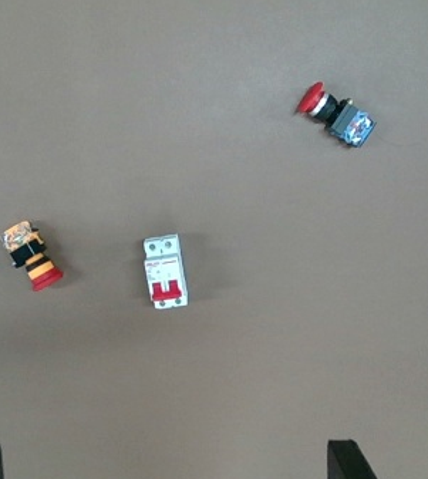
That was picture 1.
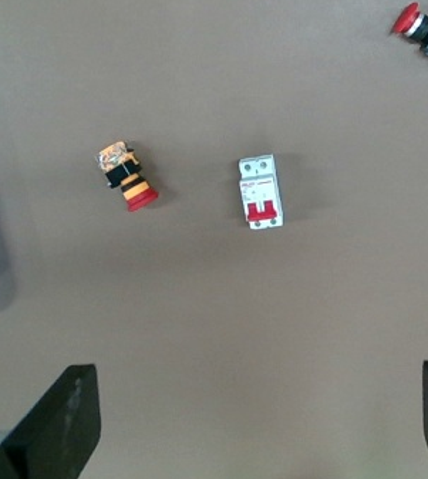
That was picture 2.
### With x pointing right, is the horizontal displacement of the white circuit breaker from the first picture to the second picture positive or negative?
positive

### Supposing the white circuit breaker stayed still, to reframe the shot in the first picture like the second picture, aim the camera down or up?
down

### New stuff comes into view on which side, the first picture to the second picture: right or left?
left

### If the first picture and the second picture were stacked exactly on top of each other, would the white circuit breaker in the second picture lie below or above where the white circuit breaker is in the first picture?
above

